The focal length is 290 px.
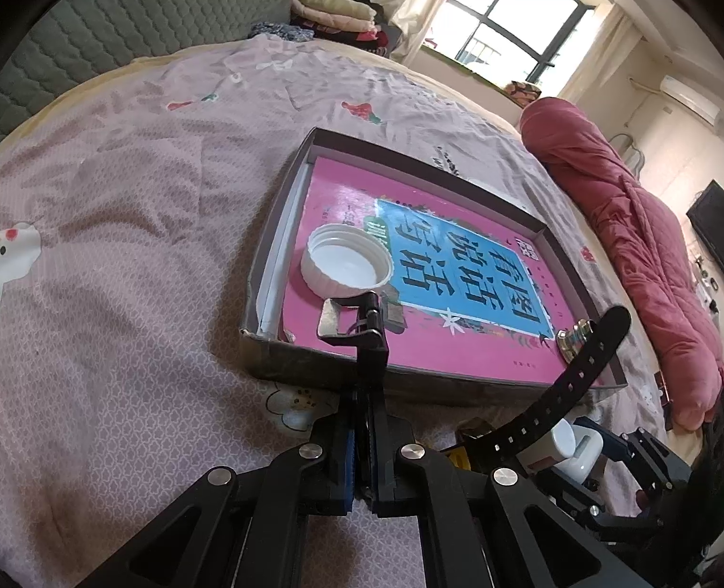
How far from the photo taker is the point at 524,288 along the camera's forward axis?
0.25m

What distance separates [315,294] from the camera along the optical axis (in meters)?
0.15

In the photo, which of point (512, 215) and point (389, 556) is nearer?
point (389, 556)

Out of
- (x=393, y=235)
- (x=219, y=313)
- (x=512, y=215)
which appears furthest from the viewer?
(x=512, y=215)

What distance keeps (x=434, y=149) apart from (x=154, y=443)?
482 mm

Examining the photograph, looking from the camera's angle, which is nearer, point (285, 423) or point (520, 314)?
point (285, 423)

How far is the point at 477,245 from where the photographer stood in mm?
260

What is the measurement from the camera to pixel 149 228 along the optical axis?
0.15 metres

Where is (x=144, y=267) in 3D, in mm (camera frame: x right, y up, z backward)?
(-117, 17, -127)

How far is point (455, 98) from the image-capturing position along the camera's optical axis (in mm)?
1070

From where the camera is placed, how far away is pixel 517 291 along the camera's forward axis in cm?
24.0

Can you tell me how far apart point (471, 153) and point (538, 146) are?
0.62 m

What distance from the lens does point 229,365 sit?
0.354 feet

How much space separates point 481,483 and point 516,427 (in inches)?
1.53

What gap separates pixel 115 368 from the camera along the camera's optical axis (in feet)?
0.28

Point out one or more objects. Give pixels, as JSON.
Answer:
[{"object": "bed", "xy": [107, 275]}]

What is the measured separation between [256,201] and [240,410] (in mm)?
139

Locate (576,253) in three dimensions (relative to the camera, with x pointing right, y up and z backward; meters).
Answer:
(0.362, 0.076, -0.401)
